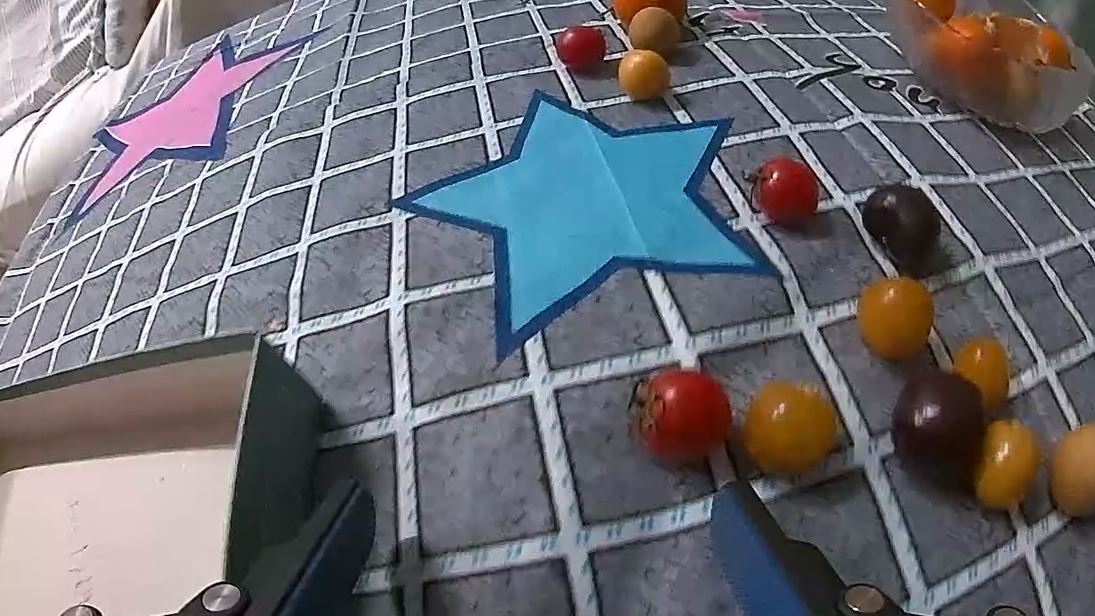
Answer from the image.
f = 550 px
1. Teleop here, how wide is the red cherry tomato located at (679,409) so I can set the jaws? Use m.
About 0.022 m.
2. What's the camera's distance to the dark fruit located at (936,425)? Use m.
About 0.103 m.
3. What is the depth value of the red cherry tomato located at (679,409)? Use m.
About 0.118 m.
